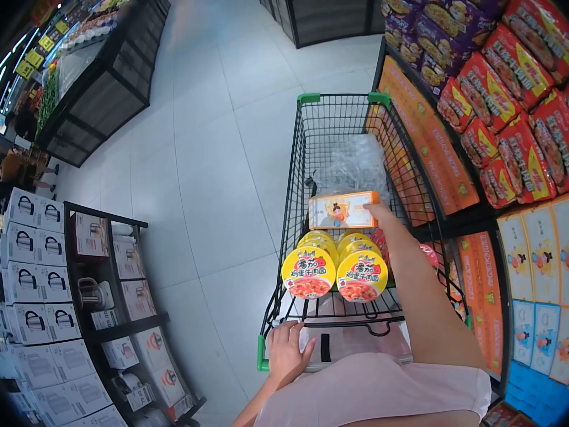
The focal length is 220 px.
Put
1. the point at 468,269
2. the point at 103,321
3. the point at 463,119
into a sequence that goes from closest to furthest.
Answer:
the point at 463,119 < the point at 468,269 < the point at 103,321

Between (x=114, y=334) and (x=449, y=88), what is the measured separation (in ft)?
6.34

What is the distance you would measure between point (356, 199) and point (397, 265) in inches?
13.38

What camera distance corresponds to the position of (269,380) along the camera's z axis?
350 millimetres

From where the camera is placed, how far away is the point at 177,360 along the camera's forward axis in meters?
1.28

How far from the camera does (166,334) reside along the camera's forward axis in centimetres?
133.3

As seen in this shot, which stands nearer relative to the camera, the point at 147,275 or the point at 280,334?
the point at 280,334

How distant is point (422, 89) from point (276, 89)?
1.38 m

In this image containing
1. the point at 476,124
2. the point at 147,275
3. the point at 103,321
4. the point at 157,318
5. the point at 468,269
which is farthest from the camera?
the point at 147,275

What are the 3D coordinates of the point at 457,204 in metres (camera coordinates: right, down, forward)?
(0.663, -0.033, 0.652)

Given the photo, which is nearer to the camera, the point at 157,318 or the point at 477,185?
the point at 477,185

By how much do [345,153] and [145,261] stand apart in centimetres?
172.5

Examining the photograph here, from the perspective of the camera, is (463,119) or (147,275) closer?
(463,119)

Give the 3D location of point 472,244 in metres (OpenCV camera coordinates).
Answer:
(0.712, 0.118, 0.599)

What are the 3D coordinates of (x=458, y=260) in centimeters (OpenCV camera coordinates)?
(75.2, 20.6, 71.2)

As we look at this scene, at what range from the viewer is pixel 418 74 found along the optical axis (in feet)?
1.78

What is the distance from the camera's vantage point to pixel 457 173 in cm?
59.8

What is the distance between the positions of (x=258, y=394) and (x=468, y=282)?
2.949ft

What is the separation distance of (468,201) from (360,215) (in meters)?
0.42

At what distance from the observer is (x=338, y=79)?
1.55 m

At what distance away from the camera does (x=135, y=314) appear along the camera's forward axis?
1.09 metres

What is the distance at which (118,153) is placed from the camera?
1999 millimetres

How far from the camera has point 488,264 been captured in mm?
516
